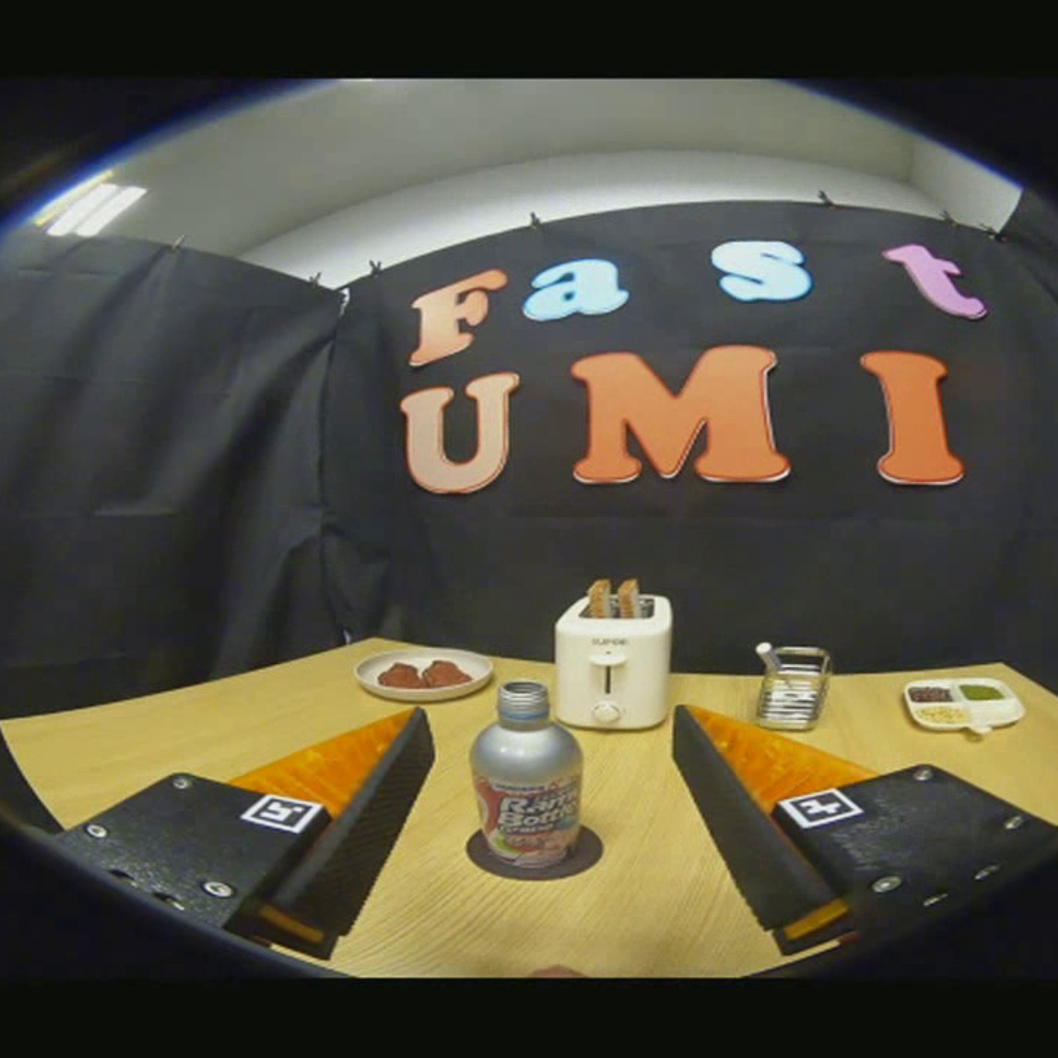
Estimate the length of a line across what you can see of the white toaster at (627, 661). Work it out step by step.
Actual size ≈ 12.5 cm
Opposite edges: (555, 660), (668, 662)
Size in the image = √((668 − 555)² + (662 − 660)²) = 113 px
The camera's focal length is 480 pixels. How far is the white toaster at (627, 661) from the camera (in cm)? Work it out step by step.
Depth = focal length × actual size / size in the image = 480 × 12.5 / 113 = 53.1 cm
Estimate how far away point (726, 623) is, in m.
0.737
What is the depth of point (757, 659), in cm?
71.8
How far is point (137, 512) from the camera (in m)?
0.617
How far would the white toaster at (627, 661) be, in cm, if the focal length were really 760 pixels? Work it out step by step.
Depth = focal length × actual size / size in the image = 760 × 12.5 / 113 = 84.1 cm
